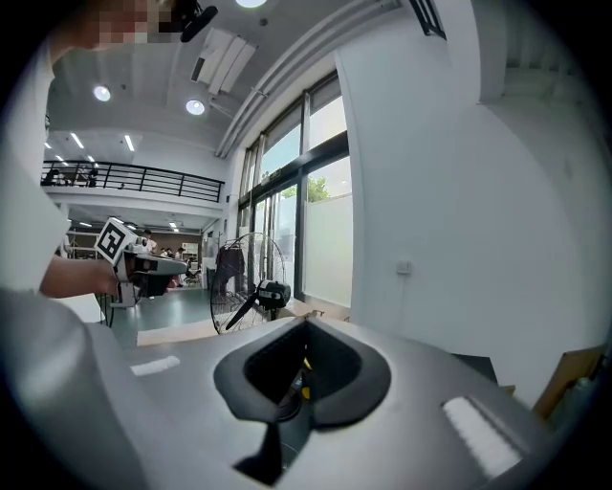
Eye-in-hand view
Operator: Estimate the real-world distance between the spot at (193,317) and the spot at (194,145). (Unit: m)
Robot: About 4.9 metres apart.
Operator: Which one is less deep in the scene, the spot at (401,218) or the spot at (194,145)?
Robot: It looks like the spot at (401,218) is nearer.
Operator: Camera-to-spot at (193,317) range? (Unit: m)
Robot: Approximately 2.2 metres.
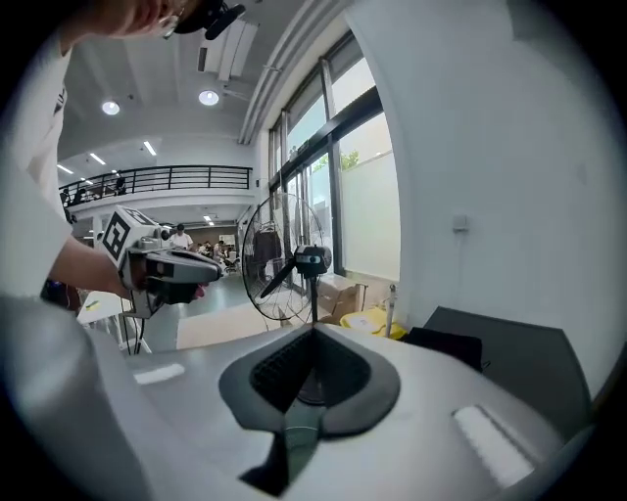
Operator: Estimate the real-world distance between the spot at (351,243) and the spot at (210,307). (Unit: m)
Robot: About 2.6 metres apart.
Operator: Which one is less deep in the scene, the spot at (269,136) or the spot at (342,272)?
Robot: It looks like the spot at (342,272) is nearer.
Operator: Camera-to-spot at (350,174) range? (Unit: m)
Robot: Approximately 1.6 metres.
